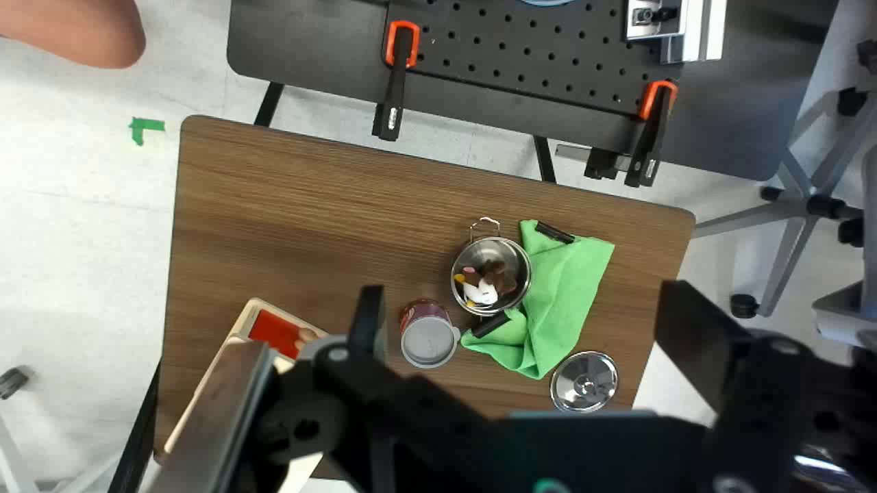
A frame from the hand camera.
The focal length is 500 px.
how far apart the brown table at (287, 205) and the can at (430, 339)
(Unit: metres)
0.229 m
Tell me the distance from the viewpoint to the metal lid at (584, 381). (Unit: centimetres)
68.1 cm
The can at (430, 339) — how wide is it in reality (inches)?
2.8 in
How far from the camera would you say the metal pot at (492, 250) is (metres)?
0.615 m
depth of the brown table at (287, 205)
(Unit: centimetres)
57.8 cm
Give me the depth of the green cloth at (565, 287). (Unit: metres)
0.640 m
